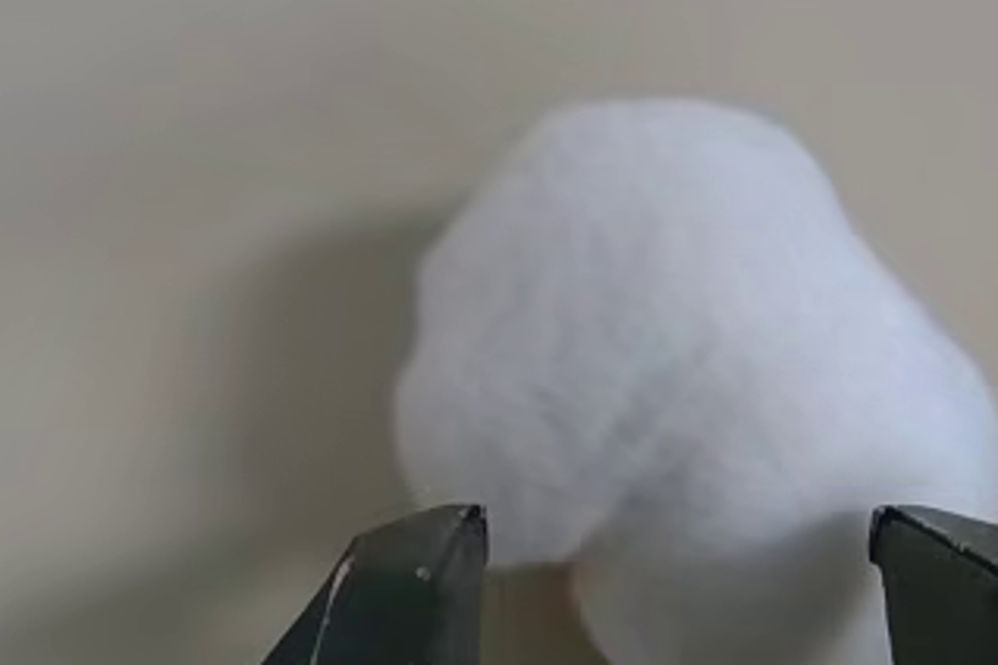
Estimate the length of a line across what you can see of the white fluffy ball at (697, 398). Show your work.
Actual span ≈ 5.0 cm
Endpoints: (472, 197), (865, 548)
Span in the image = sqrt((865 - 472)^2 + (548 - 197)^2) = 527 px
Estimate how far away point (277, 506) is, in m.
0.124
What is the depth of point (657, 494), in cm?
10.9
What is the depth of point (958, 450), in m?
0.121
